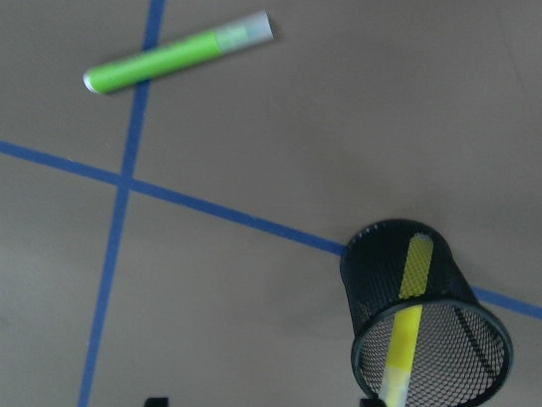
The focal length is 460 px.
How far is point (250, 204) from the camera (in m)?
0.350
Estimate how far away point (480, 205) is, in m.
0.326
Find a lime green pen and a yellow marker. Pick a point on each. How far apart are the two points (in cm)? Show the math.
Lime green pen: pixel (250, 30), depth ≈ 29.4 cm
Yellow marker: pixel (395, 386), depth ≈ 28.3 cm
Difference across the image ≈ 24.0 cm
Depth difference = 29.4 − 28.3 = 1.1 cm
Straight-line distance = √(difference across the image² + depth difference²) = √(24.0² + 1.1²) = 24.0 cm
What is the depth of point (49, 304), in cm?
41.4
